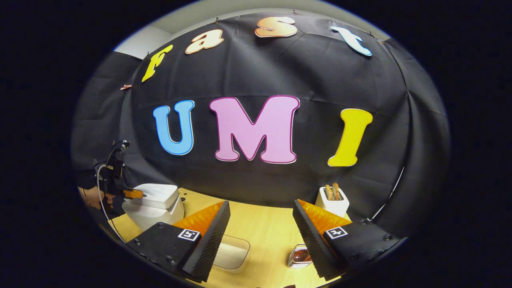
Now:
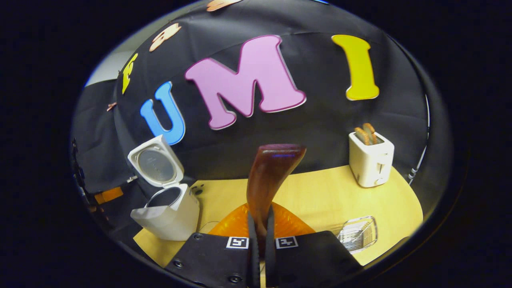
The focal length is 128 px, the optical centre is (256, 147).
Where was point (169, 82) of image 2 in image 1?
[193, 102]
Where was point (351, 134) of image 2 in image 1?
[321, 188]
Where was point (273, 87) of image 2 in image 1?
[275, 145]
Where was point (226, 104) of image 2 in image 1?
[235, 144]
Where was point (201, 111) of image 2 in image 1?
[212, 141]
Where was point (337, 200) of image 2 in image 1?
[294, 233]
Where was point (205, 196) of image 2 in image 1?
[189, 203]
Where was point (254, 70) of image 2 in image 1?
[267, 127]
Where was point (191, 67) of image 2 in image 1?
[217, 98]
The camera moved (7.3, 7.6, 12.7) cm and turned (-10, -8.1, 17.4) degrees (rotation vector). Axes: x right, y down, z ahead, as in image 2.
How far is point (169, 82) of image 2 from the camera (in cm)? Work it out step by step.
Match in image 1: (193, 102)
Lens distortion: too large to triangulate
Estimated depth ≈ 37.0 cm
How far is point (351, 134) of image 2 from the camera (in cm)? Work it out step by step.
Match in image 1: (321, 188)
Lens distortion: too large to triangulate
Estimated depth ≈ 40.3 cm
